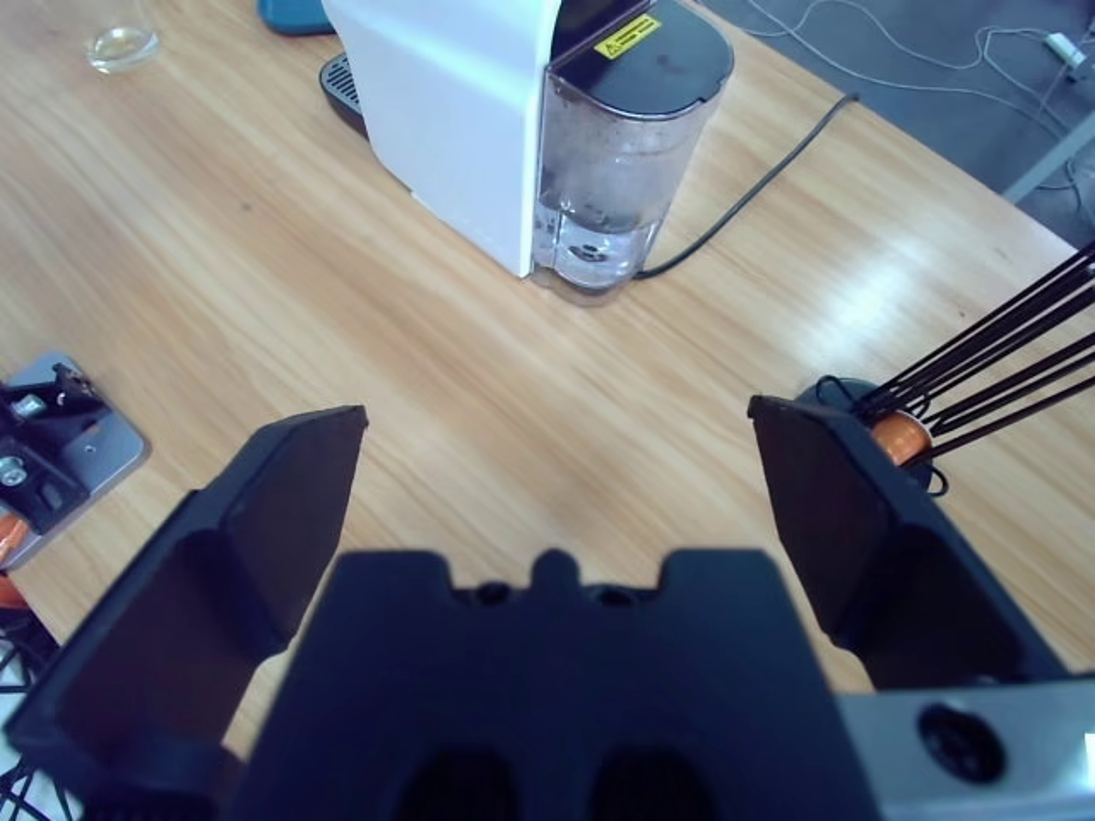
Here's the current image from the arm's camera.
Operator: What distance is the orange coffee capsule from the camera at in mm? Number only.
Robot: 310
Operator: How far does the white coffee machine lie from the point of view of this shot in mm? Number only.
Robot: 281
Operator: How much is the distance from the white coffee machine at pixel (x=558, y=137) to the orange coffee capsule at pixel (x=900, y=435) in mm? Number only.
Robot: 268
